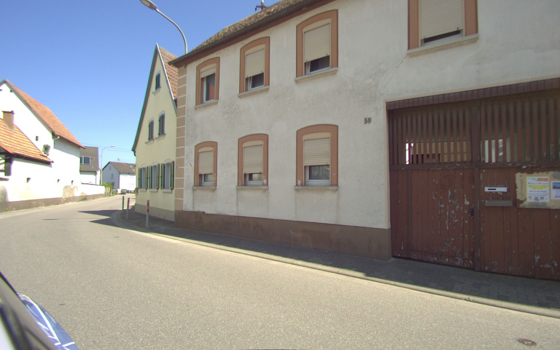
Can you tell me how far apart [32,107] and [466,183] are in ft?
97.8

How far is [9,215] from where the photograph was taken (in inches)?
628

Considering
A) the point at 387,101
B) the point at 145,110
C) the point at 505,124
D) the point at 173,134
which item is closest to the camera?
the point at 505,124

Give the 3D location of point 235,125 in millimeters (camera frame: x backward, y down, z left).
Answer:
(-8906, -1432, 1235)

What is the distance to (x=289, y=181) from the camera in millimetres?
7611

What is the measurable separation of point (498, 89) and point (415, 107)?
1.43m

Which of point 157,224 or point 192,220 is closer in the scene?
point 192,220

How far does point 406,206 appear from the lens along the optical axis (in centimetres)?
617

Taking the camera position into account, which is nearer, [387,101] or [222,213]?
[387,101]

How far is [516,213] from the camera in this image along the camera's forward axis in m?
5.04

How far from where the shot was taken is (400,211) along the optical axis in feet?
20.5

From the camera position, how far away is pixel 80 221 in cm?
1273

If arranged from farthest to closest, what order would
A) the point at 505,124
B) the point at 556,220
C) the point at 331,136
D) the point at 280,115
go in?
the point at 280,115
the point at 331,136
the point at 505,124
the point at 556,220

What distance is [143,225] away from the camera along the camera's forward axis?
37.6ft

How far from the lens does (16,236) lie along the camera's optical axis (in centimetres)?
848

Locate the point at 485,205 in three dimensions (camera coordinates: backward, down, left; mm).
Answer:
(-5291, 563, -3823)

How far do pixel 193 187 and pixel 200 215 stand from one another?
95 cm

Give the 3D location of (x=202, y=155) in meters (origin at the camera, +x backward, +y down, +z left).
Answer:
(-9.85, -0.62, 2.49)

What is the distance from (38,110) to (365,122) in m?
29.2

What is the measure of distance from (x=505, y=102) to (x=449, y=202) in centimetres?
199

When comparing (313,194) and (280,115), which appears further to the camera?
(280,115)

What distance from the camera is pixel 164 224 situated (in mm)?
11585

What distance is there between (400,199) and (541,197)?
7.40 feet
